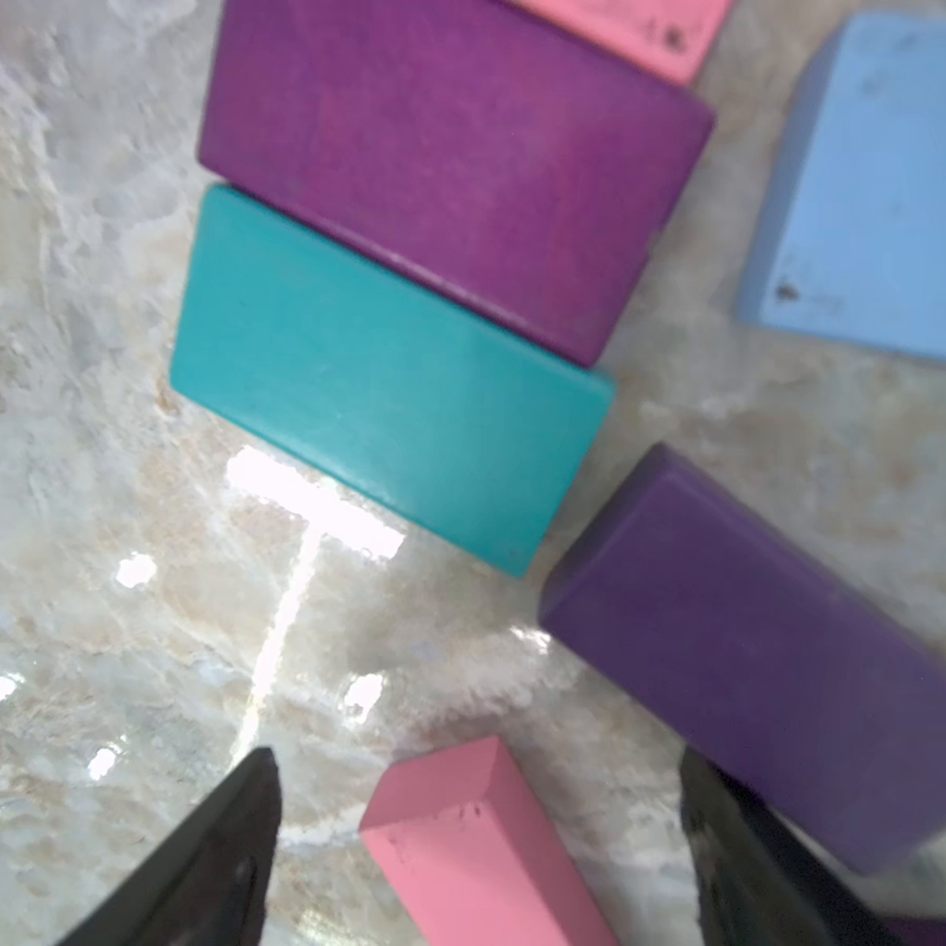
Where do I need to move, side to side and up and down, to be pointing at the purple block at (780,695)?
right: 1.6 inches, up: 1.2 inches
Where do I need to move, side to side and up and down, to be pointing at the loose pink block at (470,852)?
left: 0.2 inches, down: 0.5 inches
Estimate the distance from the camera to the loose pink block at (470,852).
3.8 inches
